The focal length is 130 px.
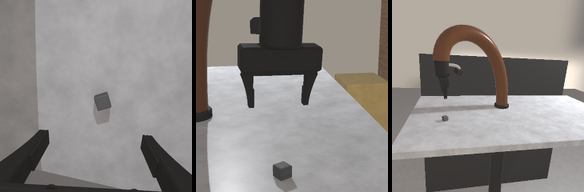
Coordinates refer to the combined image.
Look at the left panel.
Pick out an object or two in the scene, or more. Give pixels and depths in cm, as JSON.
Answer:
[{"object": "block", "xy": [102, 101], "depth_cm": 21.0}]

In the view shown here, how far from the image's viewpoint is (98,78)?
0.224 metres

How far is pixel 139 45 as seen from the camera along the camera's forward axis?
8.19 inches

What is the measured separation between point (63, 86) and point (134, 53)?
12.8cm

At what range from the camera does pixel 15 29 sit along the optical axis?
0.214 m

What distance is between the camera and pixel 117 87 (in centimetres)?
22.5

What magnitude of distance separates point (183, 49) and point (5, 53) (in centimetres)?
28.5

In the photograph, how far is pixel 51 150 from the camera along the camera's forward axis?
263mm

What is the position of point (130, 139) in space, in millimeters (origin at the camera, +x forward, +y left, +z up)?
(247, -63, -81)

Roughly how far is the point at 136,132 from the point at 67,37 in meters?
0.199

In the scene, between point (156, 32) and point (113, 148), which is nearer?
point (156, 32)

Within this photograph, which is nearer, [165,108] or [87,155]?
[165,108]

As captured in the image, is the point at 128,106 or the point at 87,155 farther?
the point at 87,155

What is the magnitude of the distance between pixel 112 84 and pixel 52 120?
12.8cm

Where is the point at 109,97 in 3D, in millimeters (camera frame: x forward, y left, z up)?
(231, -24, -3)

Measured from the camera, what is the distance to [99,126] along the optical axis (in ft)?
0.801

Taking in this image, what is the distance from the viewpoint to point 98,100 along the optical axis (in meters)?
0.210

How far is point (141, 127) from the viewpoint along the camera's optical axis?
0.786 ft
